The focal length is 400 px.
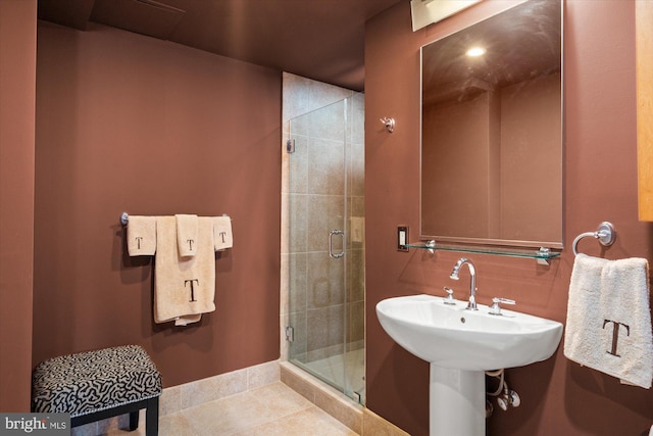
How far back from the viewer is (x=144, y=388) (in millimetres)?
1902

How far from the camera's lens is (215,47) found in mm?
2582

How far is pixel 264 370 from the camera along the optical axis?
2.89 metres

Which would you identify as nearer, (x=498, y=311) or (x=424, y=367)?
(x=498, y=311)

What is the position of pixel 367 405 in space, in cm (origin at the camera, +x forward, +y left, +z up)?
(224, -23, -106)

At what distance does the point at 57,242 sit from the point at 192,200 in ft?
2.50

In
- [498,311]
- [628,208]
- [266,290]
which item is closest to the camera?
[628,208]

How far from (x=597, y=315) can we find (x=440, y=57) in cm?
127

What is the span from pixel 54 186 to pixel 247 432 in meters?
1.72

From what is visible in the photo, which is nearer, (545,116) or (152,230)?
(545,116)

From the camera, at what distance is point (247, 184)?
9.22ft

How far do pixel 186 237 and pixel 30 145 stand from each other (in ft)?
3.48

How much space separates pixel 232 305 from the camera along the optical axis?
2744 millimetres

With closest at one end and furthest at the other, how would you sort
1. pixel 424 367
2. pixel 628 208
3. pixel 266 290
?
1. pixel 628 208
2. pixel 424 367
3. pixel 266 290

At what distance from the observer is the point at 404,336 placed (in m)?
1.48

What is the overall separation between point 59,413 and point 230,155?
5.57ft

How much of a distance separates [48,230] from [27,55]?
106 cm

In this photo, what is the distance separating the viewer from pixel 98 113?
2.26 meters

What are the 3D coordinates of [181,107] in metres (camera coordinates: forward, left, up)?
(2.54, 0.93, 0.70)

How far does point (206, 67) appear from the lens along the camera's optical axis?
8.68ft

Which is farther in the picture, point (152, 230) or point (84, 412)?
point (152, 230)

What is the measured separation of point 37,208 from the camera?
2.09m

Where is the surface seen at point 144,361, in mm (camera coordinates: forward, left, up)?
(2027, 930, -735)
